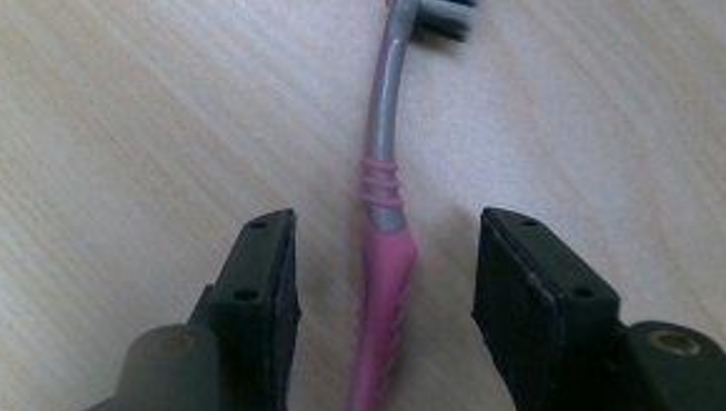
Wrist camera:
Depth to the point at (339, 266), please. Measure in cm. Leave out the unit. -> 11.7
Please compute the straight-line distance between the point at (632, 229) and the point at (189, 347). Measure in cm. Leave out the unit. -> 9.7
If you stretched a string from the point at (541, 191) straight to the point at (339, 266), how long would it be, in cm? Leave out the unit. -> 4.6
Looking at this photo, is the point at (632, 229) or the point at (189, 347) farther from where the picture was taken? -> point at (632, 229)
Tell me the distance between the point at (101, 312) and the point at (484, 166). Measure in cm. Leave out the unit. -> 8.8
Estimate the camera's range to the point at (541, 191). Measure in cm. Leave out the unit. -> 11.8
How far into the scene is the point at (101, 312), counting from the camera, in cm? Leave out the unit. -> 11.5
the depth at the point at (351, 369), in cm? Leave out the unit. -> 11.5
